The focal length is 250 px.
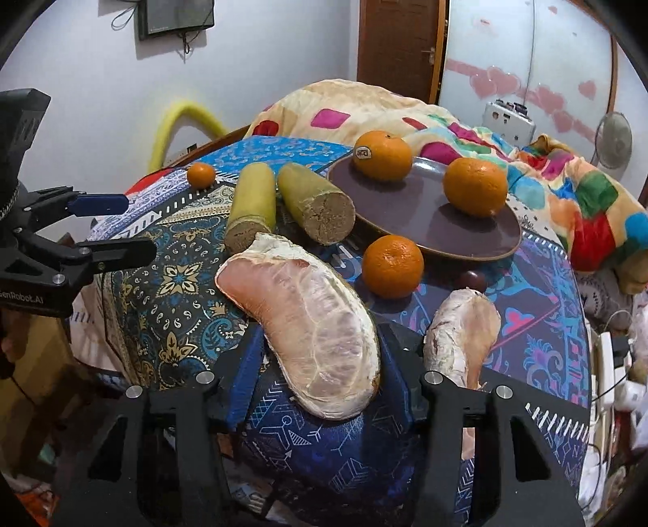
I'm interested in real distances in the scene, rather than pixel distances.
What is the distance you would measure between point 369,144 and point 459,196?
9.8cm

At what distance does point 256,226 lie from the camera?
15.4 centimetres

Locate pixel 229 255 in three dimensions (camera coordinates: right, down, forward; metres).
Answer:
(-0.063, -0.010, 0.173)

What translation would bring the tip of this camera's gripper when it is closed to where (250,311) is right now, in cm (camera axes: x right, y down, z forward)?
(-3.7, -1.4, 0.0)

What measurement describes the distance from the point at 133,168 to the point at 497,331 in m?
1.353

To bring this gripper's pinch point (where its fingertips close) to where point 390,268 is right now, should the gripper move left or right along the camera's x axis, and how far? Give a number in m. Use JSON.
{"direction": "right", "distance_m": 0.038}

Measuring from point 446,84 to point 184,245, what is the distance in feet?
7.064

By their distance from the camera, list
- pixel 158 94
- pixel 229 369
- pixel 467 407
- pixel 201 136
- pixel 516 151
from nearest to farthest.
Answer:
pixel 467 407 → pixel 229 369 → pixel 516 151 → pixel 158 94 → pixel 201 136

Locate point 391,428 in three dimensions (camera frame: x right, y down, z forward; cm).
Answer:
(3.4, 7.2, 9.2)

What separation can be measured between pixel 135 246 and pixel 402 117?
673 mm

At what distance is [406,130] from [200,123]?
114.8 cm

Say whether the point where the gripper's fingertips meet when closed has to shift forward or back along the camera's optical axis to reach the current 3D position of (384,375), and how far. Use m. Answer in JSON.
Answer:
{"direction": "back", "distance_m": 0.034}

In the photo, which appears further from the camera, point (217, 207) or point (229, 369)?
point (217, 207)

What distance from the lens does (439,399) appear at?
2.46 inches

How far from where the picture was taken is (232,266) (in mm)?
141

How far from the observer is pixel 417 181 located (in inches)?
9.95

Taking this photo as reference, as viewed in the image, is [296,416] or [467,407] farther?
[296,416]

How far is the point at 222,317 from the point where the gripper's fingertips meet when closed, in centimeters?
5.5

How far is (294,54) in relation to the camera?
140.6 centimetres

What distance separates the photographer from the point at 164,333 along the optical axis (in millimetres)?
124

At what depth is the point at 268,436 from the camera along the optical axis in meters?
0.095

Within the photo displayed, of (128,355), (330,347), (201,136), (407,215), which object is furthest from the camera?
(201,136)

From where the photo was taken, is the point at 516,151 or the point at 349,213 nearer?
the point at 349,213

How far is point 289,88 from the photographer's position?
5.174ft

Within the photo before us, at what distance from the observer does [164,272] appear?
6.16 inches

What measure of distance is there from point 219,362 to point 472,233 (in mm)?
215

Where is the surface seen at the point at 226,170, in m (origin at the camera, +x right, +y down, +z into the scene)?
(-0.115, -0.126, 0.288)
